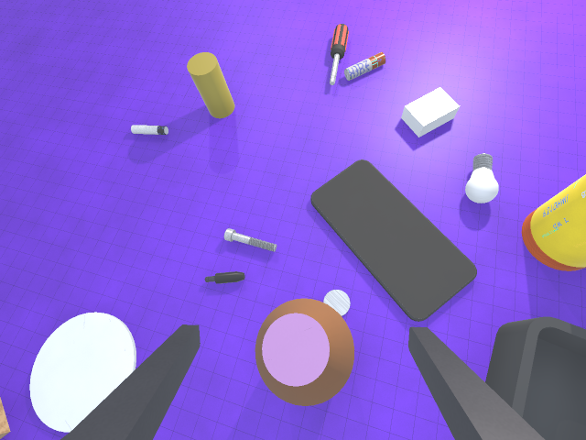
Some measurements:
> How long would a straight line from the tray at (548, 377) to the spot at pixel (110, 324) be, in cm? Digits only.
38.3
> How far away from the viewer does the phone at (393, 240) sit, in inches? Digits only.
12.0
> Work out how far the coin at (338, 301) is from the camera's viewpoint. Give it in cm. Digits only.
29.6
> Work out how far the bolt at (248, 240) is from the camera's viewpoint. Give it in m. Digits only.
0.320
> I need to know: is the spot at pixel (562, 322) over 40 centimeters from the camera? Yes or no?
no
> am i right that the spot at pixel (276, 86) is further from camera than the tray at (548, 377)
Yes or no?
yes
